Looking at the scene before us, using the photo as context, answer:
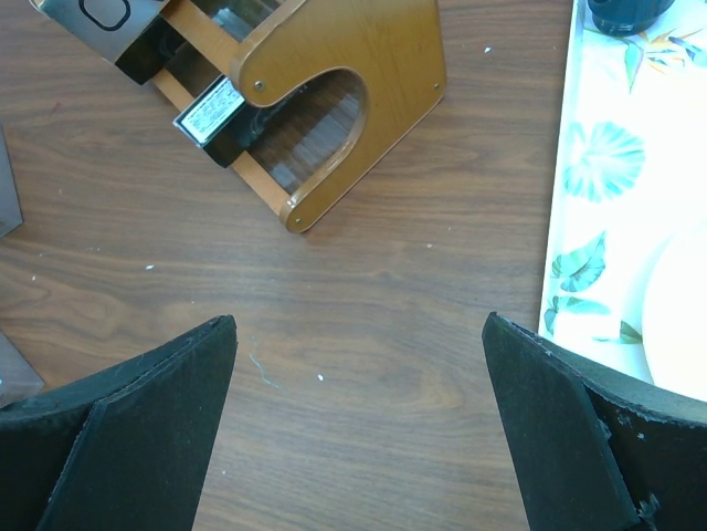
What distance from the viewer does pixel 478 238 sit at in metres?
0.350

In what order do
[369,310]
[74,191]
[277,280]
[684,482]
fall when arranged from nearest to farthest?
[684,482], [369,310], [277,280], [74,191]

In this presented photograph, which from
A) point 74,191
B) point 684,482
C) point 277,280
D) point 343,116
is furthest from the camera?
point 74,191

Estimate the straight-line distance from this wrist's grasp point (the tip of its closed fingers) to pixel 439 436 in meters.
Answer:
0.205

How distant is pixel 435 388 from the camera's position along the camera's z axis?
0.327 metres

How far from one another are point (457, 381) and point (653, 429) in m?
0.271

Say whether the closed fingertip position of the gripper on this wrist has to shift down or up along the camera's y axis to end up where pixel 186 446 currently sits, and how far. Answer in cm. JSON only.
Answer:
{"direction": "down", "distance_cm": 2.6}

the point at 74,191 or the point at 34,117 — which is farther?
the point at 34,117

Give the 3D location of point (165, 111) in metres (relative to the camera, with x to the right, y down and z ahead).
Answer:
(-0.222, -0.181, 0.485)

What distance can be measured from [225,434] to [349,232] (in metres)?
0.199

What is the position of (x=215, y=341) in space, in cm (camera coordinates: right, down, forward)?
(-4.4, 2.1, 13.1)

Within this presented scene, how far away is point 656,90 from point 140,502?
419 mm

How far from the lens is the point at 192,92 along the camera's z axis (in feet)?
1.545

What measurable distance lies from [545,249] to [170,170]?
37.6 cm

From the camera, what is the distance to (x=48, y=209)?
19.36 inches

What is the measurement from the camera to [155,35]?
44.3 centimetres

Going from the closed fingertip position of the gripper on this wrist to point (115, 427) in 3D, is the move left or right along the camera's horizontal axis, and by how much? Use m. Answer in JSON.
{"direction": "left", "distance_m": 0.044}

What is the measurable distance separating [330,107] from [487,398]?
299 mm

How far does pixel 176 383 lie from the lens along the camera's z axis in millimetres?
104

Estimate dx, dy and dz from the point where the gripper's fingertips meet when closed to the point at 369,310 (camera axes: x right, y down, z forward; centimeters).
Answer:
(0.7, 1.3, 20.8)

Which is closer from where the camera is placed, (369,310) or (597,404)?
(597,404)

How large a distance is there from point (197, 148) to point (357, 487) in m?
0.362

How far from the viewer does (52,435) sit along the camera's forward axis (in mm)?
64

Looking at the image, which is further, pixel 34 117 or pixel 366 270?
pixel 34 117

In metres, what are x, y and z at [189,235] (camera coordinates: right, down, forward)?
(-0.171, -0.037, 0.428)

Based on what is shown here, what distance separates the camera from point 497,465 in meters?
0.302

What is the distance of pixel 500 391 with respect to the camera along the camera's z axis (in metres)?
0.132
